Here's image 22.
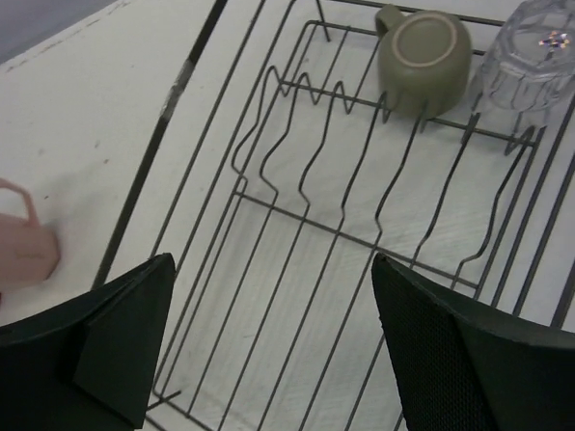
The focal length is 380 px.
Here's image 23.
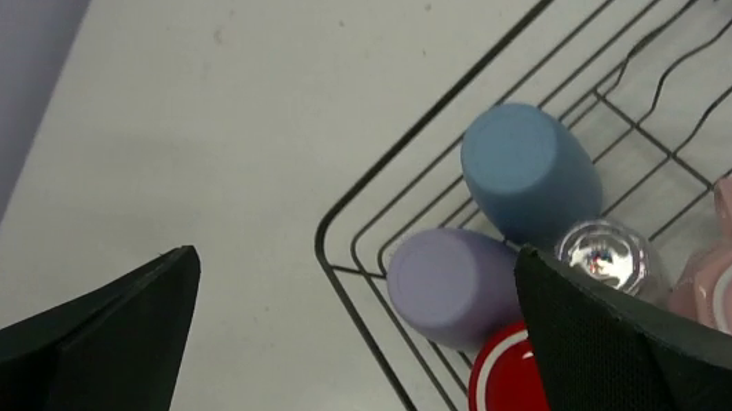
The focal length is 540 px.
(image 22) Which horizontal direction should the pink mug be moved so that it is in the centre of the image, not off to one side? right
